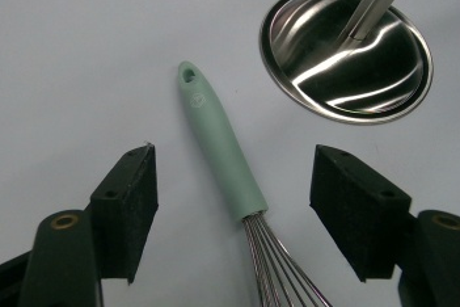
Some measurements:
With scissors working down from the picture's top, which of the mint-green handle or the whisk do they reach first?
the mint-green handle

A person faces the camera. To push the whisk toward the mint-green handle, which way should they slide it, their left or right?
right

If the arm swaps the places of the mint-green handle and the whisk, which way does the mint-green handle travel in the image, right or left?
right

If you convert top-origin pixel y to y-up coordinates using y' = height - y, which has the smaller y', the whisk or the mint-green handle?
the whisk

